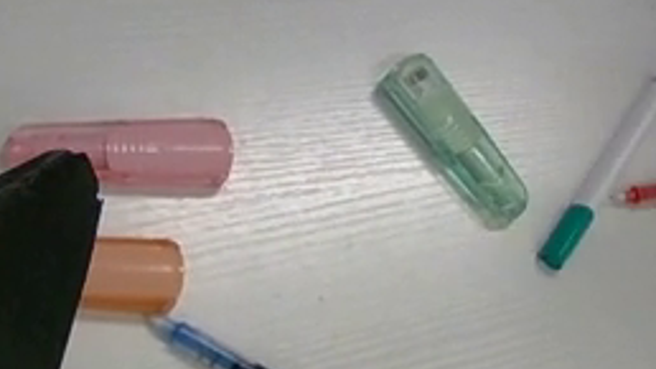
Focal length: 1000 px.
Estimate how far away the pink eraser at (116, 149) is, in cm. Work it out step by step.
Actual span ≈ 2.6 cm
Edge pixels: (116, 120), (116, 189)
Apparent span = 189 - 120 = 69 px
Distance = focal length × actual span / apparent span = 1000 × 2.6 / 69 = 37.7 cm
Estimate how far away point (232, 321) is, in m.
0.375
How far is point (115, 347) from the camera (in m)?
0.355
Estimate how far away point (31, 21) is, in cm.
39.7
